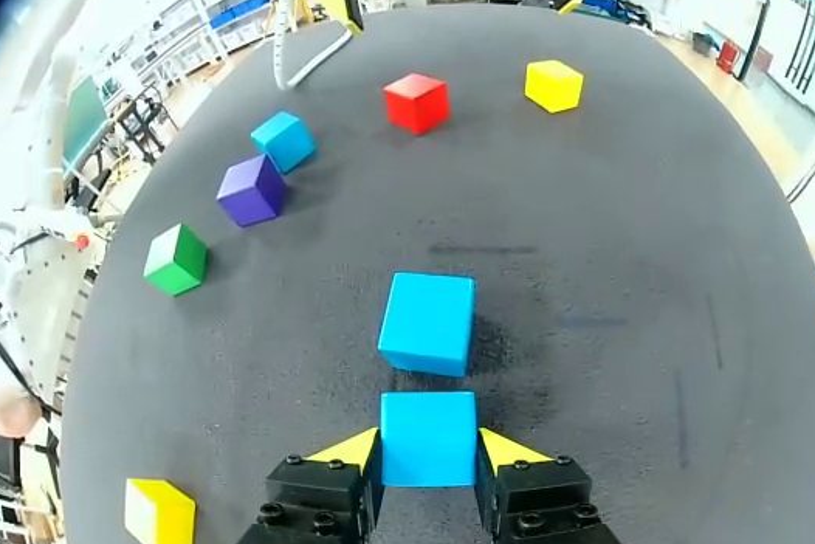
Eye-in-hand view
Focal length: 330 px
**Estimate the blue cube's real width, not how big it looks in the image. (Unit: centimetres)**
Approx. 2.9 cm

